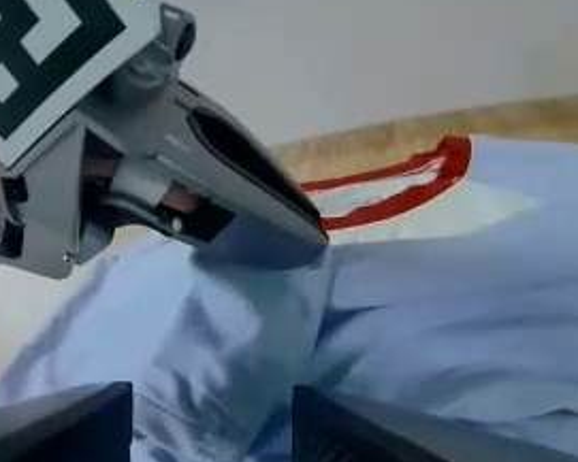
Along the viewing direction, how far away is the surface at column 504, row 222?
Approximately 7.0 inches
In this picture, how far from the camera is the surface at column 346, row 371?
Approximately 5.3 inches
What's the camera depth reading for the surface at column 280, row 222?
Approximately 5.6 inches
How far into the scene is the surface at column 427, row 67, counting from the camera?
Approximately 12.1 inches
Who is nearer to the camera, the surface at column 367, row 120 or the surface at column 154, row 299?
The surface at column 154, row 299
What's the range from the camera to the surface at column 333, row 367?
Approximately 5.4 inches
